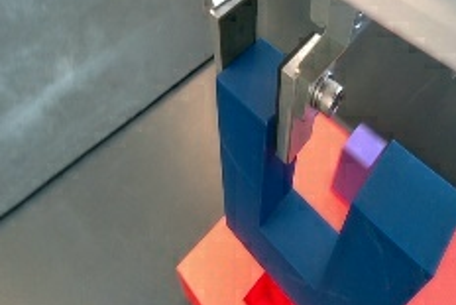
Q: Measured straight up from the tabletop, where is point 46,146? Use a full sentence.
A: Measured up from the tabletop, point 46,146 is at 2.6 cm.
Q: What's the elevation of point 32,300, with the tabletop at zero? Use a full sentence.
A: Point 32,300 is 0.0 cm above the tabletop.
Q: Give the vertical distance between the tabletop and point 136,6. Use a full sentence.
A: Relative to the tabletop, the height of point 136,6 is 7.7 cm.
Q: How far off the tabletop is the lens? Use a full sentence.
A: The lens's height over the tabletop is 33.4 cm.
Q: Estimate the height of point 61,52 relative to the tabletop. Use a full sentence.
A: Measured up from the tabletop, point 61,52 is at 7.6 cm.
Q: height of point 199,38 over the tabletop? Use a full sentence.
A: Relative to the tabletop, the height of point 199,38 is 2.5 cm.
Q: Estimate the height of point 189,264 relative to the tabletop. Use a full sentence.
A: Measured up from the tabletop, point 189,264 is at 5.3 cm.
